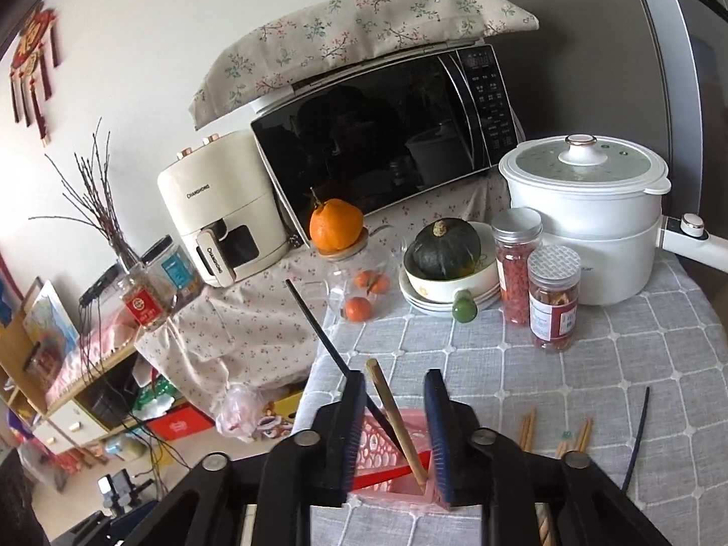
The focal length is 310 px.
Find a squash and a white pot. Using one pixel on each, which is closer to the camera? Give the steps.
Squash: at (445, 251), depth ≈ 40.1 cm
White pot: at (596, 192), depth ≈ 24.7 cm
Depths: 24.7 < 40.1
Closer to the camera: white pot
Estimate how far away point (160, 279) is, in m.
0.537
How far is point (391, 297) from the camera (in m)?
0.515
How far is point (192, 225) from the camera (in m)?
0.495
